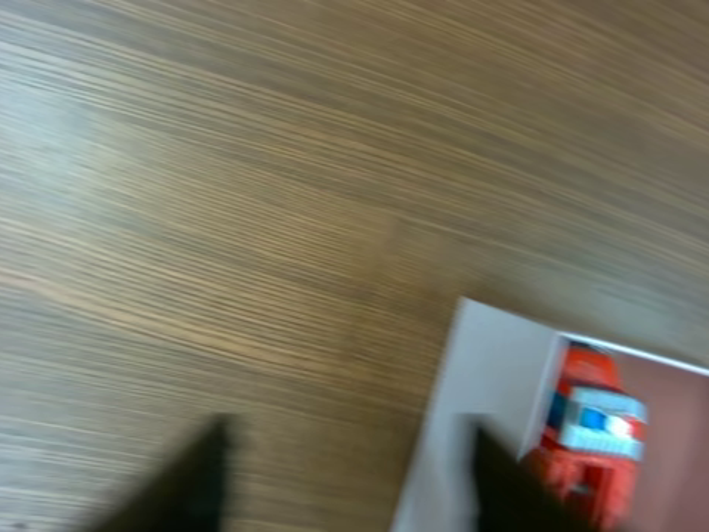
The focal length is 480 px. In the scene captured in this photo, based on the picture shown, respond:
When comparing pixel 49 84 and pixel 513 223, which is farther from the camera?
pixel 513 223

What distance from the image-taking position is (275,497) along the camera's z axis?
263 millimetres

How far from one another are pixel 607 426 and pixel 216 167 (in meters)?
0.226

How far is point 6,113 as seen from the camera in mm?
224

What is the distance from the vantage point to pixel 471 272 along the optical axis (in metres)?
0.277

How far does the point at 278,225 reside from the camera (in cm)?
25.3

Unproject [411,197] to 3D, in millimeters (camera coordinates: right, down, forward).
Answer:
(31, -38, 266)

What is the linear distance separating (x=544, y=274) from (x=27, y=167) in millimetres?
281

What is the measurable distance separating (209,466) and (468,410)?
189 millimetres

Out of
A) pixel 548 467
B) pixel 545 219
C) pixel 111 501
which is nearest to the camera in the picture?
pixel 548 467

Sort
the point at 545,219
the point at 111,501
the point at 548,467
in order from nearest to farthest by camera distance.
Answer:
1. the point at 548,467
2. the point at 111,501
3. the point at 545,219

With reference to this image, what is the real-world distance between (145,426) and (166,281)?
7.6cm

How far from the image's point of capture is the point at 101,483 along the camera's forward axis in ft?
0.803

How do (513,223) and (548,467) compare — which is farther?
(513,223)

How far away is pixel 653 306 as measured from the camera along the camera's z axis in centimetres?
30.3

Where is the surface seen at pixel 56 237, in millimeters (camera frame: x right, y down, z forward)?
(-145, -14, 232)

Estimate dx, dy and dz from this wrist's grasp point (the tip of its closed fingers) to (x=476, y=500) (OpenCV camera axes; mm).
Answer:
(20, 2, -21)

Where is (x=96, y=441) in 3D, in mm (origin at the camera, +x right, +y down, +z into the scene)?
(-132, 89, 243)

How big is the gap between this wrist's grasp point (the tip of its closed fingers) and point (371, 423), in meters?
0.185

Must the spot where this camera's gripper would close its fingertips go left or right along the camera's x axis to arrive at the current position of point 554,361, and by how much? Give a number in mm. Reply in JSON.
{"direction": "right", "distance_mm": 80}

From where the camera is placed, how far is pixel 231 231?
0.815 ft

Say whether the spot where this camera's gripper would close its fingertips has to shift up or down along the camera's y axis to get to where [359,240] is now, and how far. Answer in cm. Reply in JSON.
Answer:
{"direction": "up", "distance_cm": 4.8}

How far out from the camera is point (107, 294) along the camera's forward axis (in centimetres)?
23.9

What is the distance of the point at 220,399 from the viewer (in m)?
0.254

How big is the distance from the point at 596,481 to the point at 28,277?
0.290 metres

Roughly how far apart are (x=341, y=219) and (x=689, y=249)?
22.7 centimetres
